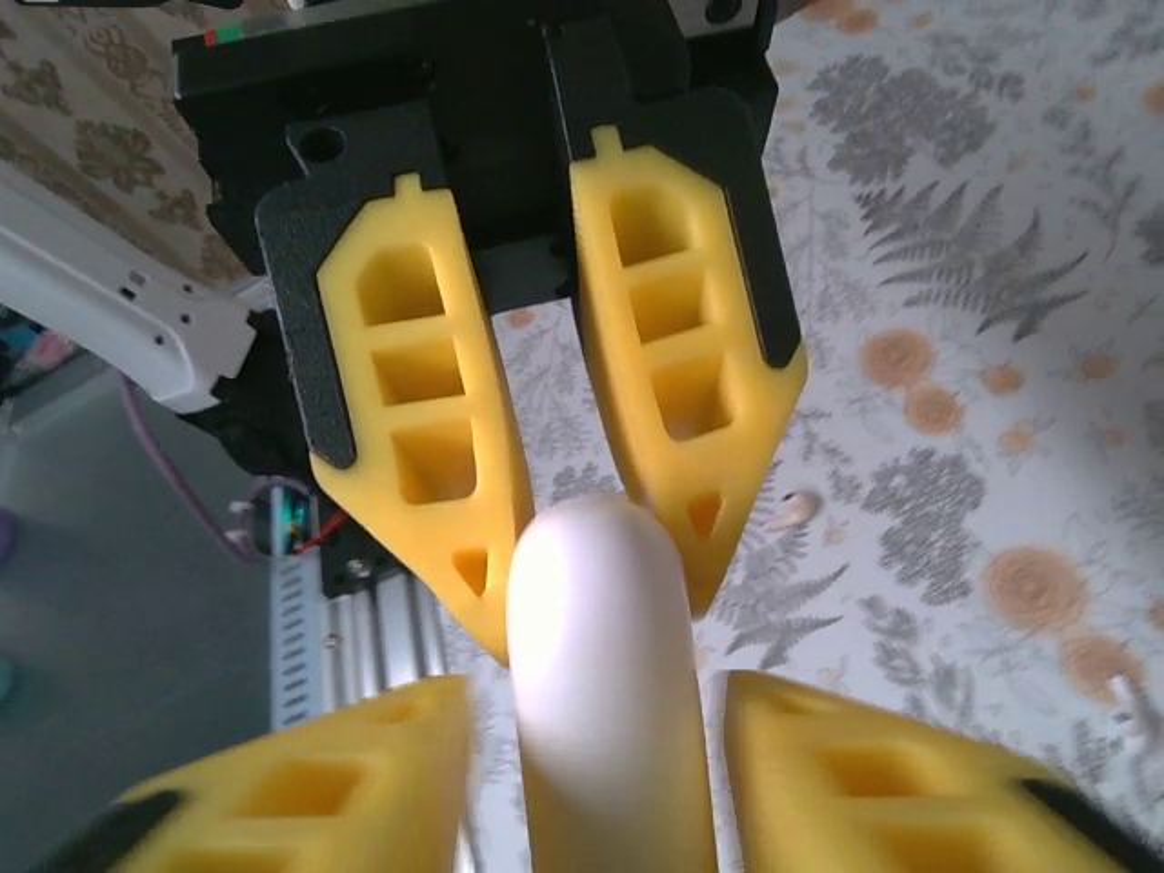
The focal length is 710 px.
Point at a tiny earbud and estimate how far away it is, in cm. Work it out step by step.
Location: (802, 504)
Opposite edges: (777, 528), (812, 493)
Apparent size = √((812 − 777)² + (528 − 493)²) = 49 px
Physical size ≈ 2.7 cm
Distance from the camera = focal length × physical size ÷ apparent size = 710 × 2.7 ÷ 49 = 39.1 cm
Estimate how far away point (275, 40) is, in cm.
9.8
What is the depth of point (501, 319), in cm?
56.3
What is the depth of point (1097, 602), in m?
0.320
